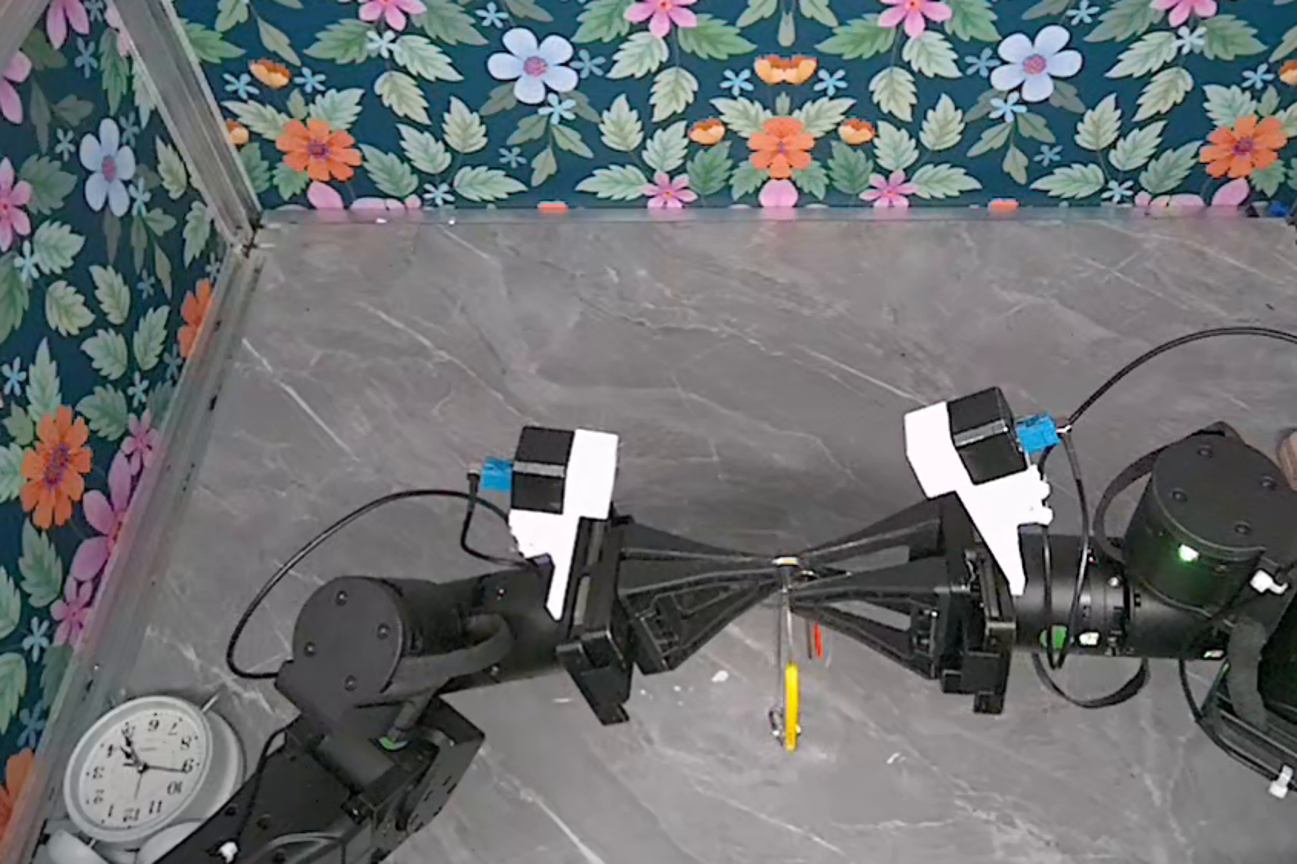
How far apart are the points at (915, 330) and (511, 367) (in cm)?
40.5
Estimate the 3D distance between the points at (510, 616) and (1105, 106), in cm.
86.9
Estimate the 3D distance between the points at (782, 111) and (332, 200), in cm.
51.1
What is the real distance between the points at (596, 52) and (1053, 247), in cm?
52.7
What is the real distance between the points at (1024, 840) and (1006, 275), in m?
0.56
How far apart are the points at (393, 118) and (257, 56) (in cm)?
14.1
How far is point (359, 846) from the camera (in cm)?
55.0
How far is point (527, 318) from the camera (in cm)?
114.5
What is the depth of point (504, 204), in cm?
126.0
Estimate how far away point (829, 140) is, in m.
1.20
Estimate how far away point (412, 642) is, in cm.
51.0
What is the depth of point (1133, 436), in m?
1.07
